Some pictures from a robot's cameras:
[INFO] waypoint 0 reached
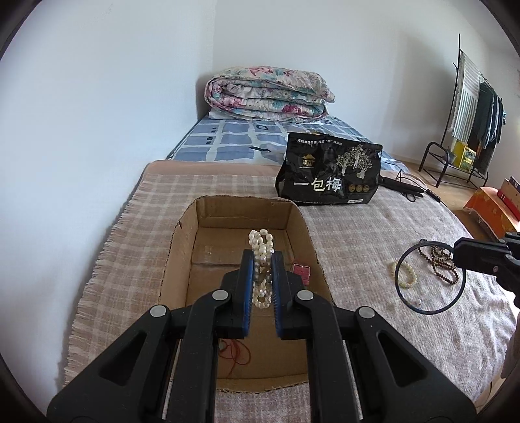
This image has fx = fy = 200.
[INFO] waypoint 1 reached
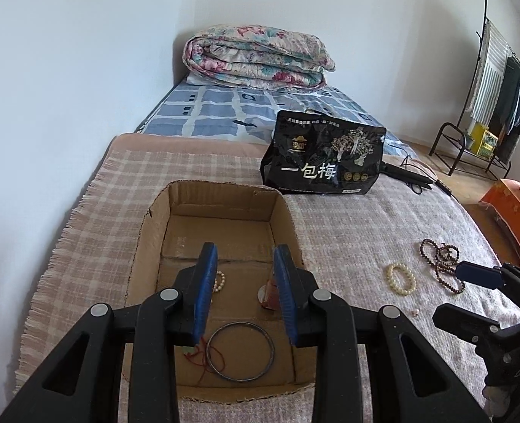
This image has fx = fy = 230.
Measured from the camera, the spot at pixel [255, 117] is 715 millimetres away.
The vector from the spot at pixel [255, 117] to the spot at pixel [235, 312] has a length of 626 millimetres.
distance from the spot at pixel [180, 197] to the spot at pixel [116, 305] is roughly 175 millimetres
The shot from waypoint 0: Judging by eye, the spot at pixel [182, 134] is 783 millimetres from the camera.
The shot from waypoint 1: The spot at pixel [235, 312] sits 250 millimetres from the camera.
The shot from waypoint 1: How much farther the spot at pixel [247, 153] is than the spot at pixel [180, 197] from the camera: 192 millimetres.
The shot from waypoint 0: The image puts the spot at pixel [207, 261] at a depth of 276 millimetres.
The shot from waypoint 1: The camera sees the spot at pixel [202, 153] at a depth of 488 millimetres.
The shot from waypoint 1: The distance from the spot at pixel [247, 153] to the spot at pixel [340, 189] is 219 millimetres.
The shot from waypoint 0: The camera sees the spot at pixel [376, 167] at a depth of 402 millimetres.
